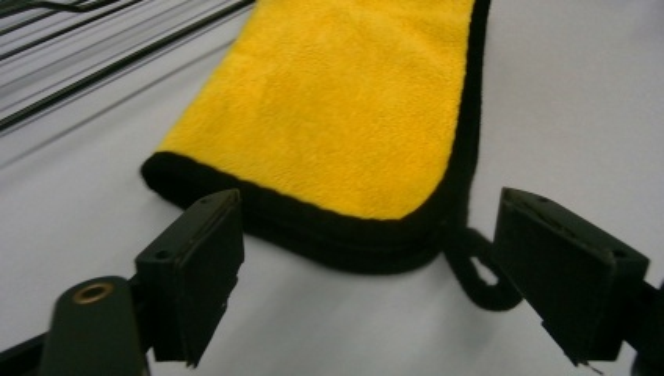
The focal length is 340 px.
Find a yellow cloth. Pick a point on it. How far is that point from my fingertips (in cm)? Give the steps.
Where the fingertips would meet: at (361, 210), depth ~ 11.4 cm
Yellow cloth: at (321, 115), depth ~ 17.6 cm
Ahead = object depth - fingertip depth = 17.6 - 11.4 = 6.2 cm
Right of the fingertips ~ -1.5 cm
Down from the fingertips ~ -4.5 cm
Straight-line distance = sqrt(ahead**2 + right**2 + down**2) = sqrt(6.2**2 + (-1.5)**2 + (-4.5)**2) = 7.8 cm
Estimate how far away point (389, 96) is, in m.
0.18
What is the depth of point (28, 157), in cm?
17.6
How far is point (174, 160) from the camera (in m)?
0.15
